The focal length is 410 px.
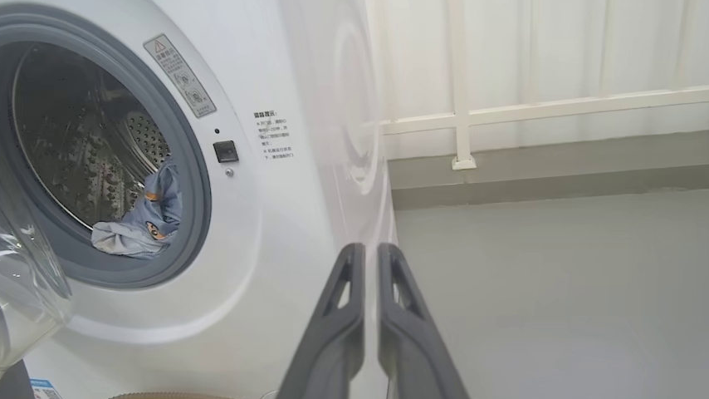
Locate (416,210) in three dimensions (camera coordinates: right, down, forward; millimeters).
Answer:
(185, 35, 1255)

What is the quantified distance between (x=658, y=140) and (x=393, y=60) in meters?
0.860

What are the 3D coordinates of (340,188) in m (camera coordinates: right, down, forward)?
(-0.018, -0.012, 0.469)

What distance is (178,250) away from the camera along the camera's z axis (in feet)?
1.575

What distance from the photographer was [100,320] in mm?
559

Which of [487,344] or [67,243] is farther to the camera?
[487,344]

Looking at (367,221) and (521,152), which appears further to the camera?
(521,152)

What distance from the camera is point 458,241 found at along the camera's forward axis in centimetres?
105.1

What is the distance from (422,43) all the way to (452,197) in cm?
49.7

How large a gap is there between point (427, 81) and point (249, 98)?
42.35 inches

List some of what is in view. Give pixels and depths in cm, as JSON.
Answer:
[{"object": "washing machine", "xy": [260, 57], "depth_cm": 35.3}]

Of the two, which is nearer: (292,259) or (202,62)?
(202,62)

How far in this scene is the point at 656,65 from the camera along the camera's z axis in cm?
118.6

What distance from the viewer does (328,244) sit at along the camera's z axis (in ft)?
1.385

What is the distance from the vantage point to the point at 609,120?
129.7 cm

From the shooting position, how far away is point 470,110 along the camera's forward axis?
129.1 cm

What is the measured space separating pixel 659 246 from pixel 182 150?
38.97 inches

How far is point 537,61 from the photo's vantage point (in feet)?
4.080
